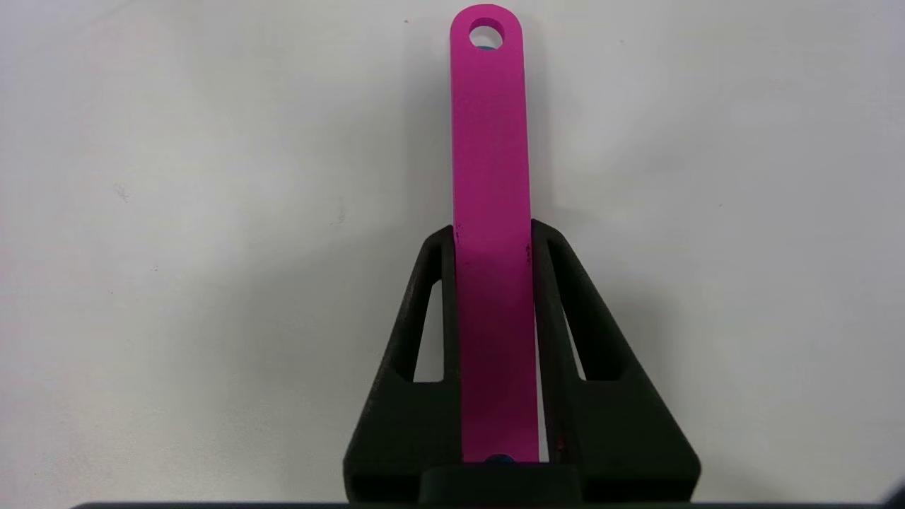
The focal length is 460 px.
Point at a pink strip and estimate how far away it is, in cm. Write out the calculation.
Pixel: (493, 176)
Edges: (452, 235), (531, 232)
Size in pixels = sqrt((531 - 452)**2 + (235 - 232)**2) = 79 px
Actual size ~ 2.0 cm
Distance from the camera = focal length * actual size / size in pixels = 460 * 2.0 / 79 = 11.6 cm
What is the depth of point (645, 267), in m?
0.132
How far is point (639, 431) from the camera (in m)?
0.073
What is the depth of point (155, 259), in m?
0.128
